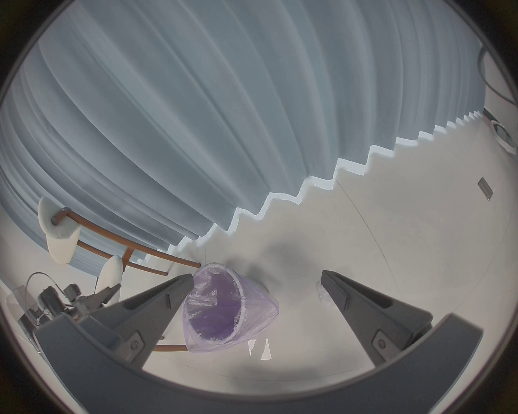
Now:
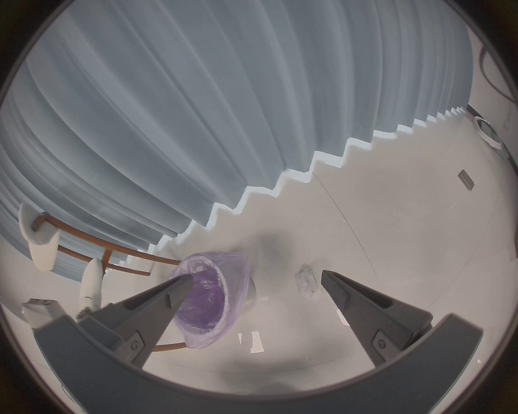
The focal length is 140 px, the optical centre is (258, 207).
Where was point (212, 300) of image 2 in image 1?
[228, 306]
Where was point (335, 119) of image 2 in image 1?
[359, 126]
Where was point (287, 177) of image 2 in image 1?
[309, 184]
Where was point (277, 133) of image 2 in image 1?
[302, 140]
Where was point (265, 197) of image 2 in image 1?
[287, 204]
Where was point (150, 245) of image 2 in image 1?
[170, 246]
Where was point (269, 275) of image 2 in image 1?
[289, 283]
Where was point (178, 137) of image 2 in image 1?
[205, 142]
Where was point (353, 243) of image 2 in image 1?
[376, 253]
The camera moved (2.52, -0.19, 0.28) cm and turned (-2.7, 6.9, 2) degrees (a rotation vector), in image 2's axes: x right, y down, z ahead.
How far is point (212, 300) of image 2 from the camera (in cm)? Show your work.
Same point in image 1: (228, 306)
Lens distortion: too large to triangulate
Depth by eye ≈ 39.6 cm
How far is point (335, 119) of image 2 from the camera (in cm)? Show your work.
Same point in image 1: (359, 126)
Lens distortion: too large to triangulate
Depth by eye ≈ 42.0 cm
